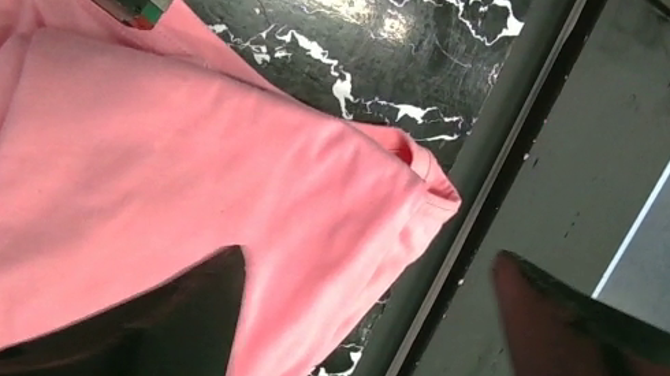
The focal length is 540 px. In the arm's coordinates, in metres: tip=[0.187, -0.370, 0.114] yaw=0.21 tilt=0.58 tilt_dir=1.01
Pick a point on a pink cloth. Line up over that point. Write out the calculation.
Pink cloth: pixel (111, 152)
Going straight down, the gripper lands at: (295, 148)
Gap right in the picture ≈ -0.064 m
Gap up in the picture ≈ 0.010 m
Picture right, in the arm's axes = (cos(yaw), sin(yaw)) = (cos(0.21), sin(0.21)) = (0.978, 0.208)
Picture up, in the arm's axes = (-sin(yaw), cos(yaw)) = (-0.208, 0.978)
Move = gap right × picture right + gap up × picture up = -0.064 × (0.978, 0.208) + 0.010 × (-0.208, 0.978) = (-0.065, -0.004) m
Goal = tip + move = (0.187, -0.370) + (-0.065, -0.004) = (0.122, -0.374) m
Length of the move = √((-0.065)² + (-0.004)²) = 0.065 m
Already lined up (within 0.02 m)? 0.065 ≥ 0.02, so no
